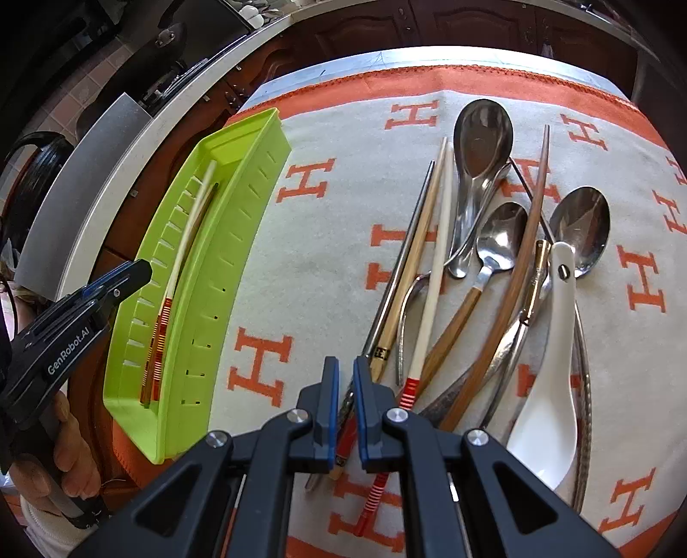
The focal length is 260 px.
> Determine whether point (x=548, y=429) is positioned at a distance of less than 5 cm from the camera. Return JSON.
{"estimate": false}
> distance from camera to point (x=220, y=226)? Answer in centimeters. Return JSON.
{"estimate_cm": 16.1}
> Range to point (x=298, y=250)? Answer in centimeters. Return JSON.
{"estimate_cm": 17.9}
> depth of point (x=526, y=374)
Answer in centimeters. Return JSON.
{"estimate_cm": 10.5}
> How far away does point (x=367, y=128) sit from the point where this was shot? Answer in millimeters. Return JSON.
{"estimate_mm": 204}
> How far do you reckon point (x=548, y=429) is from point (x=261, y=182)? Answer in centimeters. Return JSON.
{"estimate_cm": 25.6}
